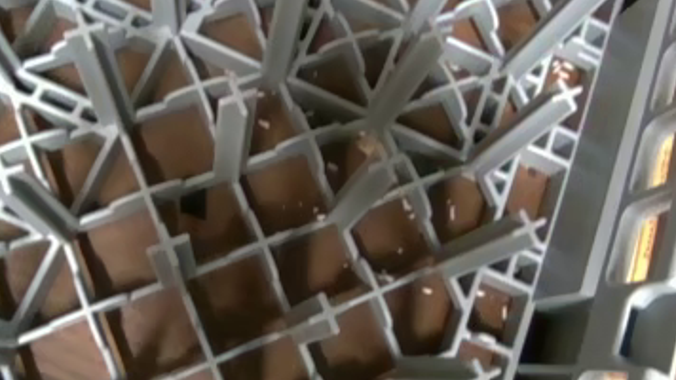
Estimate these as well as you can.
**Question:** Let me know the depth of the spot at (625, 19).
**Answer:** About 32.7 centimeters

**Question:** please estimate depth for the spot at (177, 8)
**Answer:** About 27.1 centimeters

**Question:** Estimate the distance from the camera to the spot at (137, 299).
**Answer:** About 26.4 centimeters

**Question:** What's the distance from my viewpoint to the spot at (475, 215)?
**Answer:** About 30.7 centimeters

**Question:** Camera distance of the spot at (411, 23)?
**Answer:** About 30.6 centimeters

